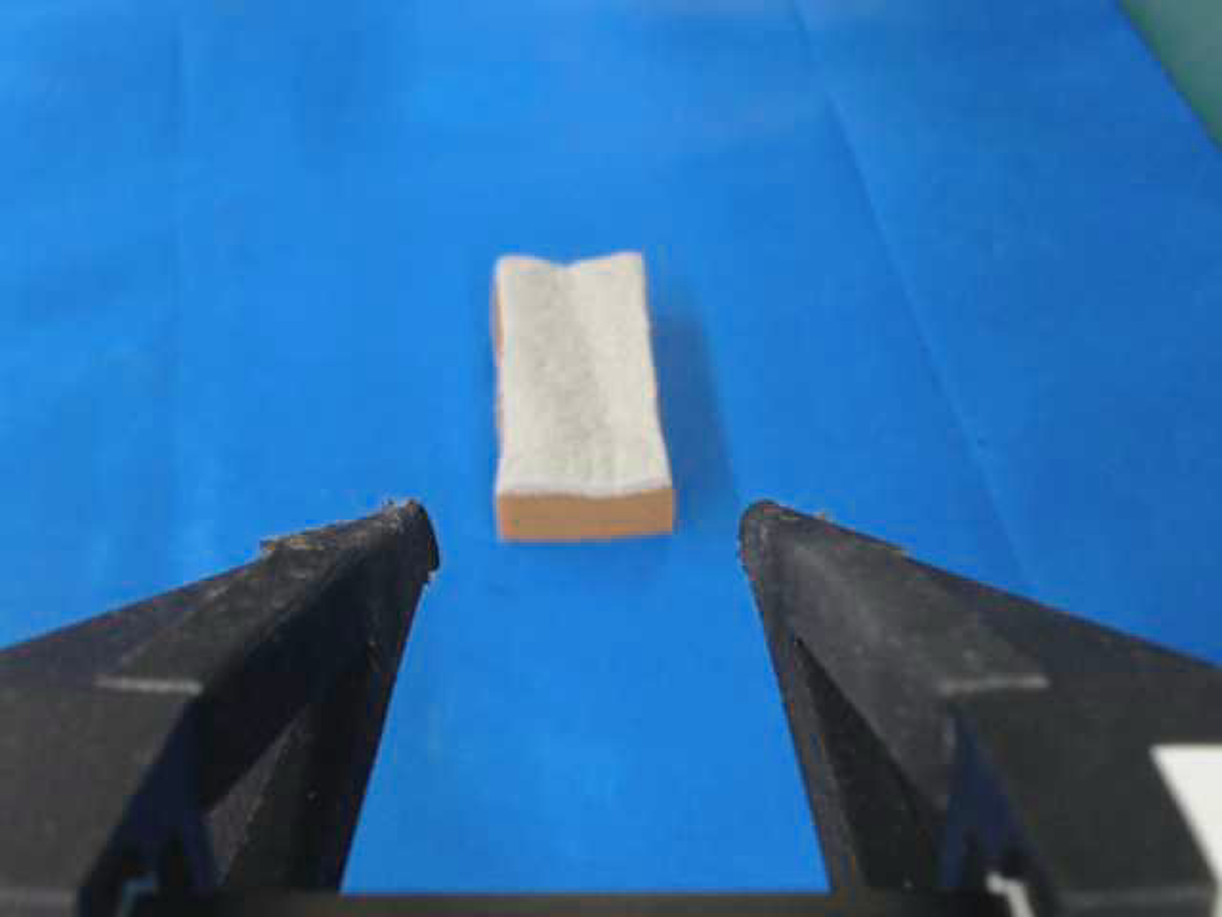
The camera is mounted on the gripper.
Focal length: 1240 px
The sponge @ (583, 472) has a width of 0.052 m.
